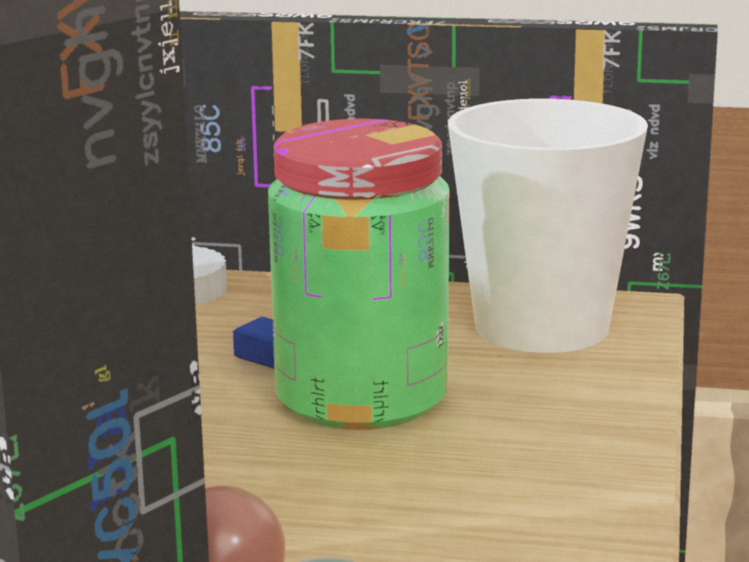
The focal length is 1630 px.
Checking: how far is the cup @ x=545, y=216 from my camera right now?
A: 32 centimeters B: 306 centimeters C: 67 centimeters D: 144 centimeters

C: 67 centimeters

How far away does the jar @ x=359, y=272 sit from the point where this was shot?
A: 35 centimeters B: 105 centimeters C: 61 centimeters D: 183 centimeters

C: 61 centimeters

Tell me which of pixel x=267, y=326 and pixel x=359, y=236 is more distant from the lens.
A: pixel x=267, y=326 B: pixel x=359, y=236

A: pixel x=267, y=326

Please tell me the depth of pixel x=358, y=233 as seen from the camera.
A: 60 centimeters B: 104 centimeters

A: 60 centimeters

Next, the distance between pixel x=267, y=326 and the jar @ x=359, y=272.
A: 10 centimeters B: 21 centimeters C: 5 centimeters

A: 10 centimeters

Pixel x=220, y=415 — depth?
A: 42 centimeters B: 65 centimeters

B: 65 centimeters

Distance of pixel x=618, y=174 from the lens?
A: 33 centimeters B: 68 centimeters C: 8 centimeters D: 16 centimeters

B: 68 centimeters

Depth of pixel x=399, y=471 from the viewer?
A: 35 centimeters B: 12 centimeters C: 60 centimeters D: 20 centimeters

C: 60 centimeters

